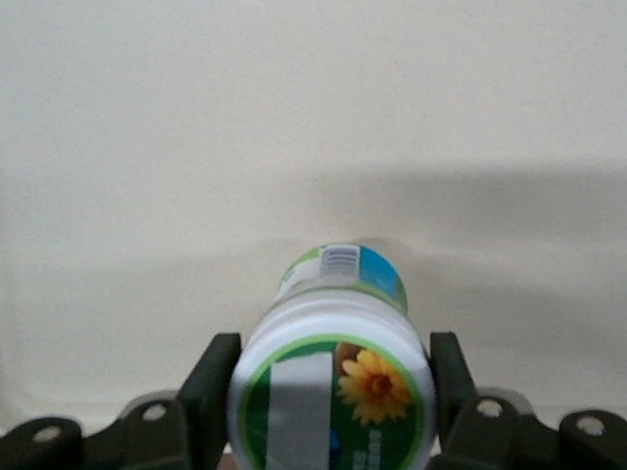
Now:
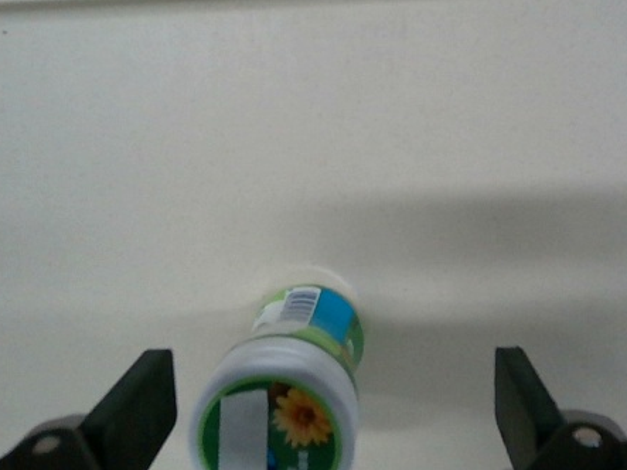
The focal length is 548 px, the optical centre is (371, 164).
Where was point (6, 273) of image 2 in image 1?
[45, 148]
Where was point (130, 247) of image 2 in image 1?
[177, 122]
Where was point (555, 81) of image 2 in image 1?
out of view
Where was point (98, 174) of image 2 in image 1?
[144, 44]
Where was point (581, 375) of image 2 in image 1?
out of view
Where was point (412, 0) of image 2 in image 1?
out of view
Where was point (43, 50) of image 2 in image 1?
out of view
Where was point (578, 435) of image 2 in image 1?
on the gripper
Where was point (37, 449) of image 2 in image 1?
on the gripper
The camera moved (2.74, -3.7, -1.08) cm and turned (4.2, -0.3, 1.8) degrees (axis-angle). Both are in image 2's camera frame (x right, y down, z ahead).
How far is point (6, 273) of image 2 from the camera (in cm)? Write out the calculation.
Same point in image 1: (45, 148)
Lens distortion: small
Without the rotation = (45, 148) rotated by (-4.2, 0.3, -1.8) degrees = (49, 198)
Disparity in y = 198 - 273 = -75 px
Pixels from centre = 198 - 164 = 34 px
Depth = (focal length * move down - pixels from centre * move ahead) / disparity = (548 * (-3.7) - 34 * (-1.08)) / (-75) = (-2027.6 - (-36.72)) / (-75) = -1990.88 / (-75) = 26.5 cm
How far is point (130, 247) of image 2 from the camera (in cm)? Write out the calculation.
Same point in image 1: (177, 122)
Lens distortion: small
Without the rotation = (177, 122) rotated by (-4.2, 0.3, -1.8) degrees = (180, 168)
Disparity in y = 168 - 247 = -79 px
Pixels from centre = 168 - 164 = 4 px
Depth = (focal length * move down - pixels from centre * move ahead) / disparity = (548 * (-3.7) - 4 * (-1.08)) / (-79) = (-2027.6 - (-4.32)) / (-79) = -2023.28 / (-79) = 25.6 cm
